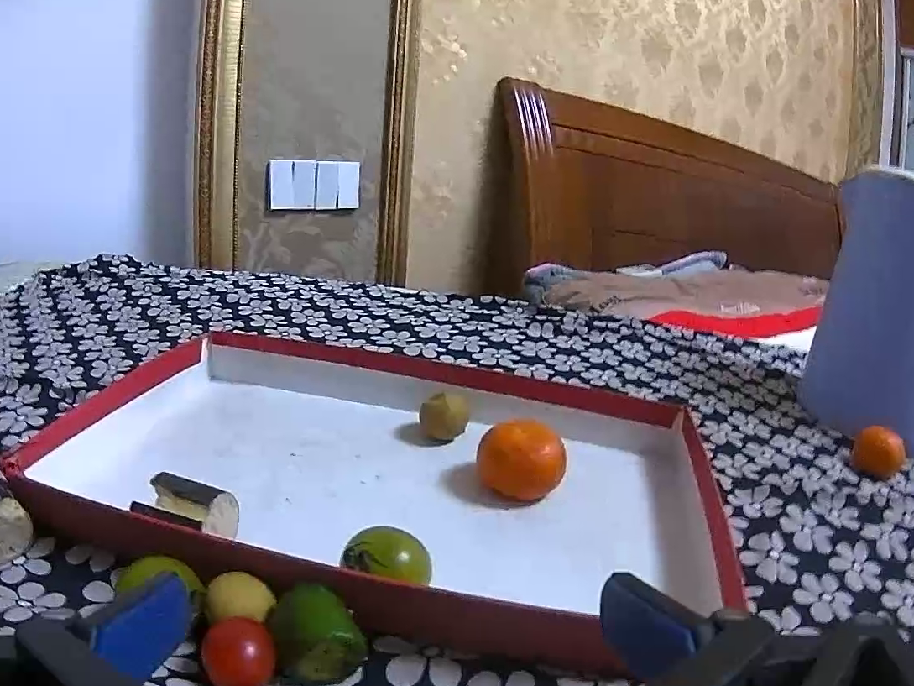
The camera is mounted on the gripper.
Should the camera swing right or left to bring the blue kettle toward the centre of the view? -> right
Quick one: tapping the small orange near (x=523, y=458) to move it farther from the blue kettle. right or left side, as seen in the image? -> right
